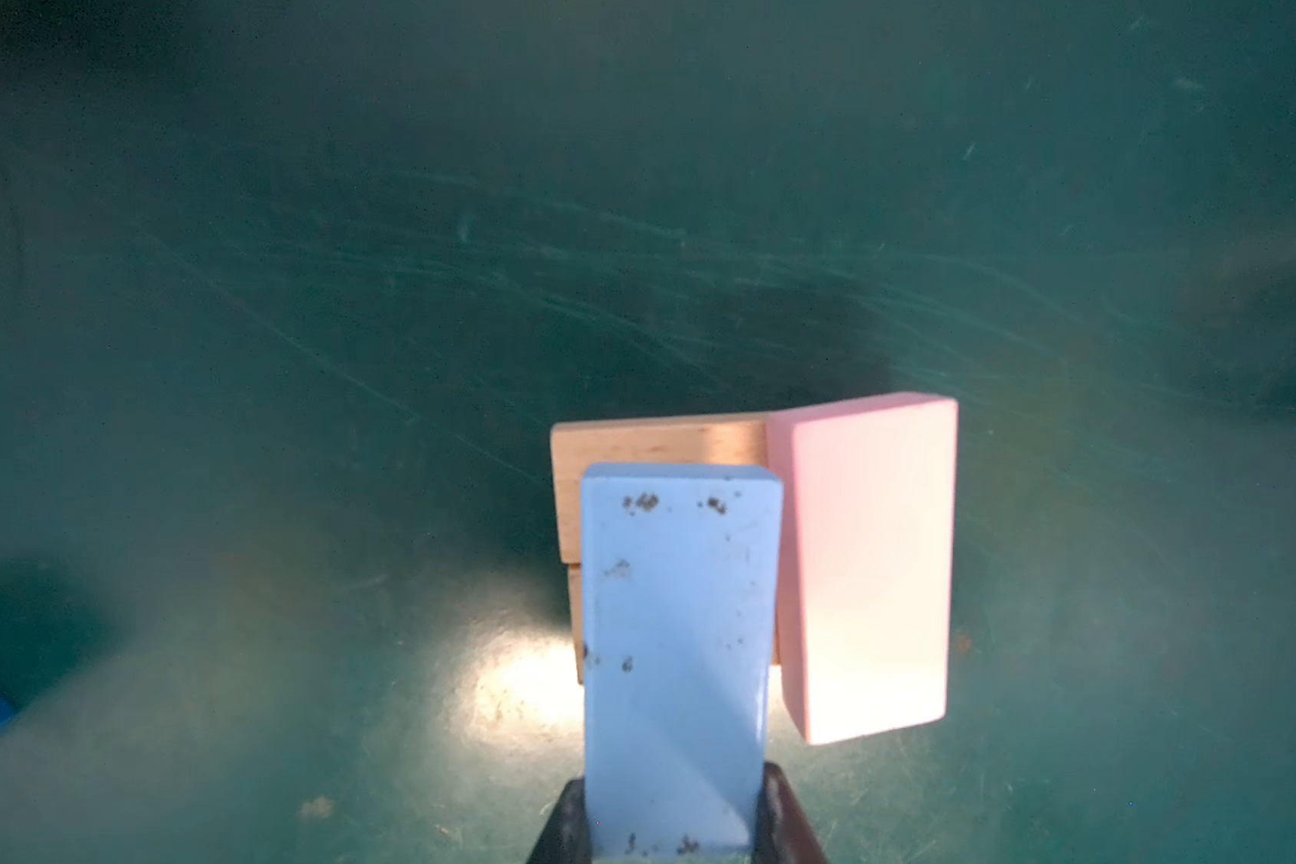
Q1. Camera-to-light-blue block near column 681, row 527 range in metres? Tell me briefly.
A1. 0.075 meters or so.

Q2. The pink block near column 864, row 457 — depth in metres? Tell me briefly.
A2. Approximately 0.088 meters.

Q3. The light-blue block near column 681, row 527 — how long is it in metres? Tell me briefly.
A3. 0.059 meters end to end.

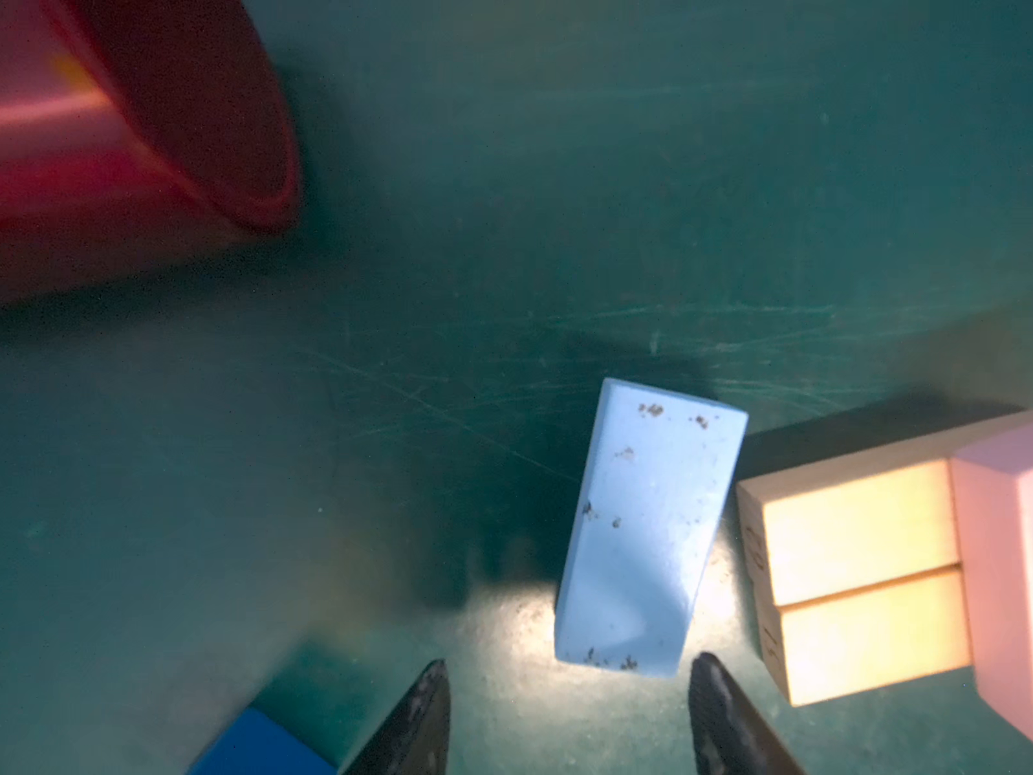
Q4. Camera-to-light-blue block near column 665, row 443 range in metres? Tell me briefly.
A4. 0.087 meters or so.

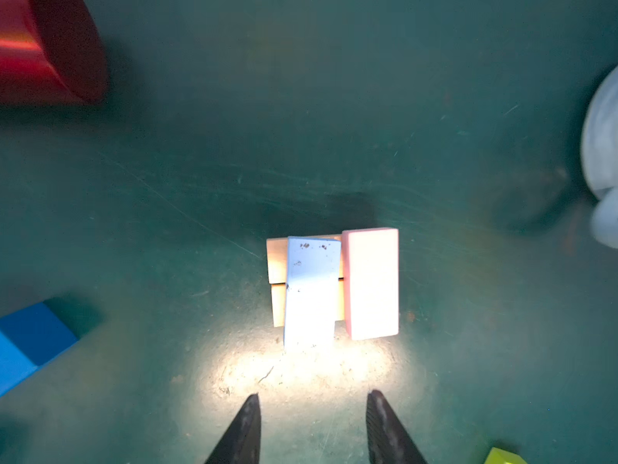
Q5. Camera-to-light-blue block near column 313, row 255 range in metres? Tell me briefly.
A5. 0.143 meters or so.

